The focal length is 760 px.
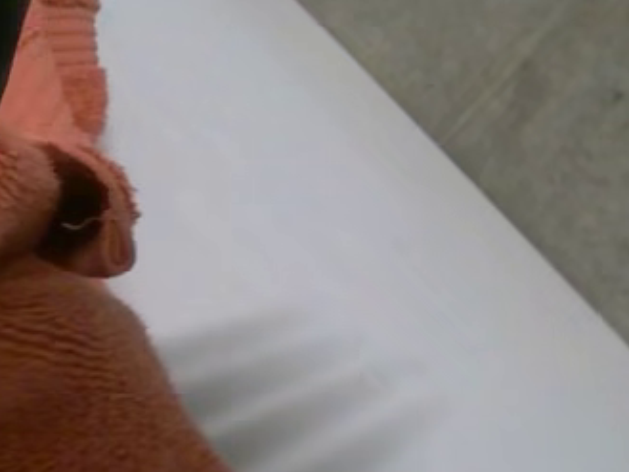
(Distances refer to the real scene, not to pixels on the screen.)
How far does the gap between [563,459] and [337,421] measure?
0.175m

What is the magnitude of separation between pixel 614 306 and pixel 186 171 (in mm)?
451

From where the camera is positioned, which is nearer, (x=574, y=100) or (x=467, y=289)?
(x=467, y=289)

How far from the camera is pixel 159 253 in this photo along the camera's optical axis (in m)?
0.344

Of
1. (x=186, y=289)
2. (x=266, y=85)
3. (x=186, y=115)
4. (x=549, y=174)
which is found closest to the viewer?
(x=186, y=289)

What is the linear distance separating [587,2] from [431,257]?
1.039ft

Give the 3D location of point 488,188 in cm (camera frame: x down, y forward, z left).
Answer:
(-4.7, 74.0, -17.3)

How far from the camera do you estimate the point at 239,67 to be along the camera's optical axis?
1.855 feet

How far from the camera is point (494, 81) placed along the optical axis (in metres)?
0.729

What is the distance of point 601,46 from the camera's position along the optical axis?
0.671m

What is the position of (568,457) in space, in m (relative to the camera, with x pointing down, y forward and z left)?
(0.131, 0.438, -0.150)

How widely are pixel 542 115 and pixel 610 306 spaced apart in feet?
0.623

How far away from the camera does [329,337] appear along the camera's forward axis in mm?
377

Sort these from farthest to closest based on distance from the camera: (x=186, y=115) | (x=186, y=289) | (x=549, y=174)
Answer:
(x=549, y=174) > (x=186, y=115) > (x=186, y=289)

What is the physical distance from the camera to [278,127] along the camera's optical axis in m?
0.532

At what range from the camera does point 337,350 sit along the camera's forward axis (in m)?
0.372

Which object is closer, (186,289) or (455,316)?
(186,289)

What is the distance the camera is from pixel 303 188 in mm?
482

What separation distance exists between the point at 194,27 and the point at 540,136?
341mm

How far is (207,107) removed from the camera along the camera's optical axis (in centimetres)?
48.1

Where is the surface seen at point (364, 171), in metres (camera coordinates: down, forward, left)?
(-0.049, 0.573, -0.038)

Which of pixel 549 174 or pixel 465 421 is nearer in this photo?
pixel 465 421

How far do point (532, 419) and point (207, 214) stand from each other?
0.228 m
